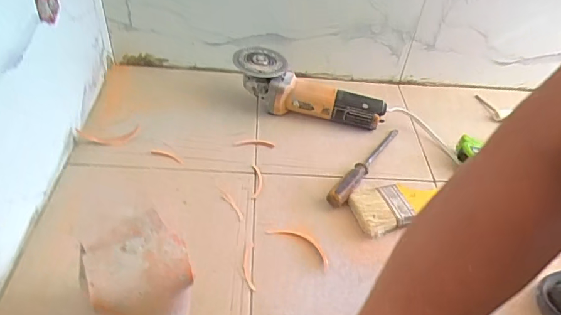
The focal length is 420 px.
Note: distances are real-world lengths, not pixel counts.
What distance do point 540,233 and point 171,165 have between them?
0.521 m

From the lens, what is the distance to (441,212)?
0.287 metres

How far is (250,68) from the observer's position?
28.36 inches

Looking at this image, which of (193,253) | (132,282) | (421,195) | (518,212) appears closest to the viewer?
(518,212)

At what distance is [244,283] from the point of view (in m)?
0.534

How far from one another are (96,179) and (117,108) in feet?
0.528

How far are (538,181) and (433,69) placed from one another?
671 millimetres

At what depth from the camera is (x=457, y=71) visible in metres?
0.868

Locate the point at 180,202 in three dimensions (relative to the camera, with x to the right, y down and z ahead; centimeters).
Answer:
(-14.6, 6.6, 61.7)

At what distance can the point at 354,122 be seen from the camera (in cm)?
75.9

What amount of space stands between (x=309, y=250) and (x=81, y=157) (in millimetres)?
377

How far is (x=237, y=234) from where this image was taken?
23.12 inches

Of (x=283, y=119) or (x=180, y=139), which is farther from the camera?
(x=283, y=119)

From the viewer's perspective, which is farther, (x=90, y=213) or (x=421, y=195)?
(x=421, y=195)

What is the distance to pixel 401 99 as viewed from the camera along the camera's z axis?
0.889 meters

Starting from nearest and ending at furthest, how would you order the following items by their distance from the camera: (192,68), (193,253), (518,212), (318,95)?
(518,212) → (193,253) → (318,95) → (192,68)

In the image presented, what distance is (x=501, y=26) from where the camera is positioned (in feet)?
2.777

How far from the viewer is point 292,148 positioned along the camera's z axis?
71.6 cm

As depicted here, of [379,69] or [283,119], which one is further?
[379,69]

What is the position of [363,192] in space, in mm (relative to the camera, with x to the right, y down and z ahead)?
(125, 53, 639)

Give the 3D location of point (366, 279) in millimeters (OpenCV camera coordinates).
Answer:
(114, 162, 562)

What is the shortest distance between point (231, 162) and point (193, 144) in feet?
0.228

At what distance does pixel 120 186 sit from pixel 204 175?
0.123 meters
